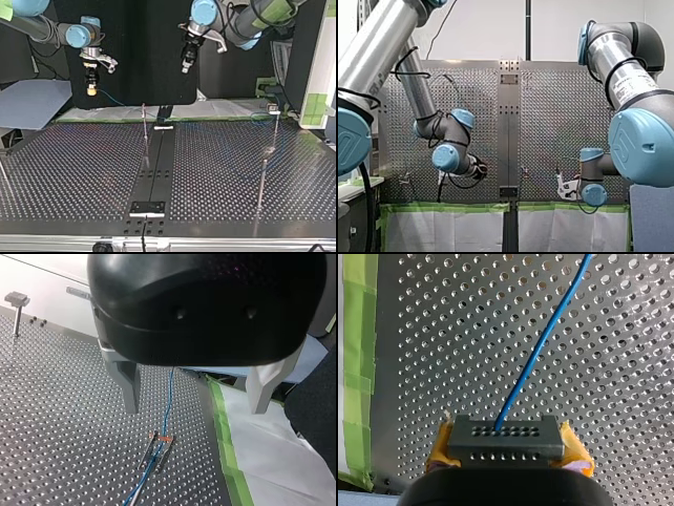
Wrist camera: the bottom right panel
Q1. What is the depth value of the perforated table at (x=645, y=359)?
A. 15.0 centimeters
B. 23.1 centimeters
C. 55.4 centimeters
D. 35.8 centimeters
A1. D.

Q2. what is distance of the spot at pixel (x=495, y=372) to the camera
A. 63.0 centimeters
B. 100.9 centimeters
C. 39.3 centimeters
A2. C.

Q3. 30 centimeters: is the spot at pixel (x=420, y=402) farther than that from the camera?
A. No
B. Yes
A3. B.

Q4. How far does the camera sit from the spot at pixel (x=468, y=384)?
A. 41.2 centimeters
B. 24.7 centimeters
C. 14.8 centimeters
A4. A.

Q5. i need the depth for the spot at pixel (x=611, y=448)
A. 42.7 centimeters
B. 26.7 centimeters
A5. A.

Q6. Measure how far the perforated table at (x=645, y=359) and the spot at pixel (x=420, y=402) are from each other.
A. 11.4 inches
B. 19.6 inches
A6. A.

